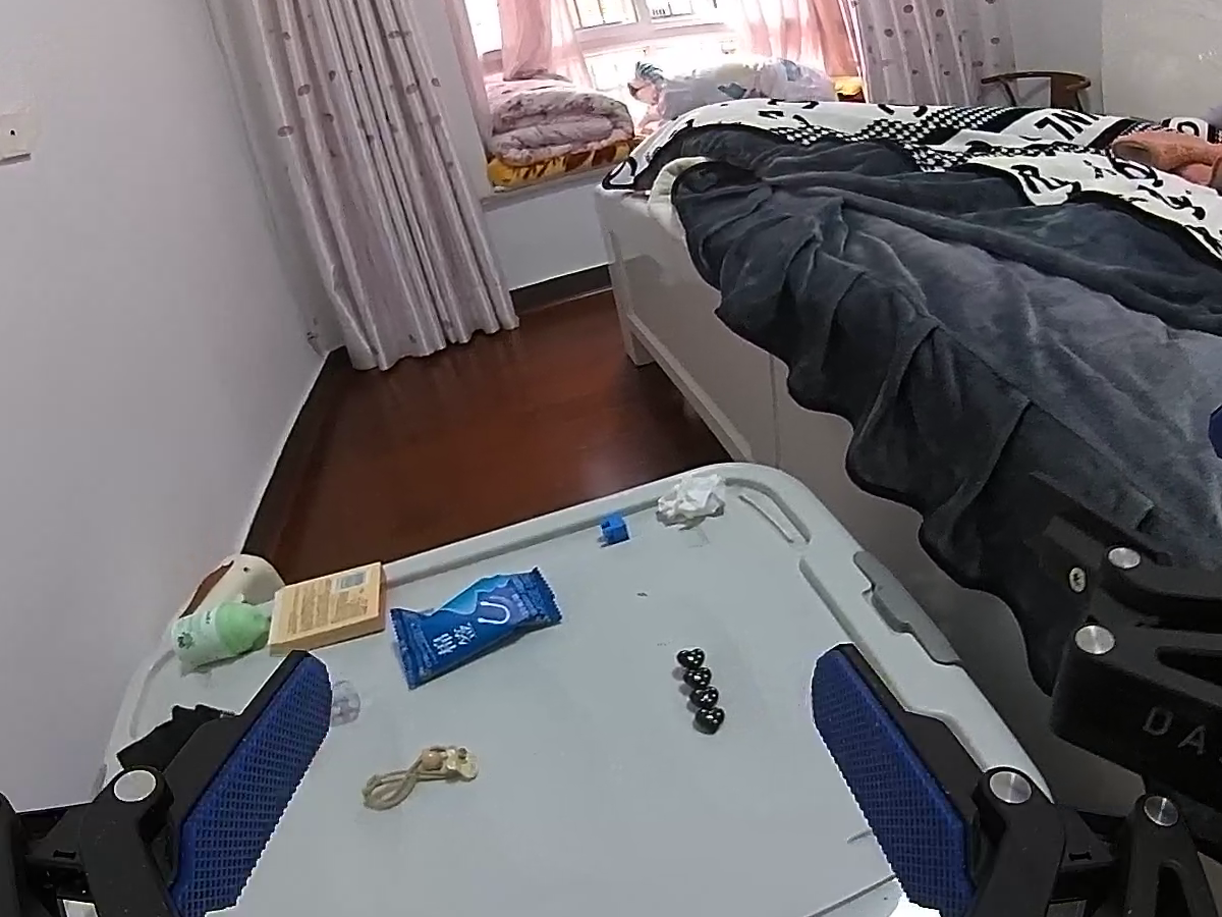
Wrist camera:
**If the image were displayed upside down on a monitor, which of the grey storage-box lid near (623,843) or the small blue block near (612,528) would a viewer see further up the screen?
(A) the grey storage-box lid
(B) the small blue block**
(A)

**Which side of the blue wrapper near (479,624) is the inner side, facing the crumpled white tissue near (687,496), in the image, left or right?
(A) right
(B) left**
(A)

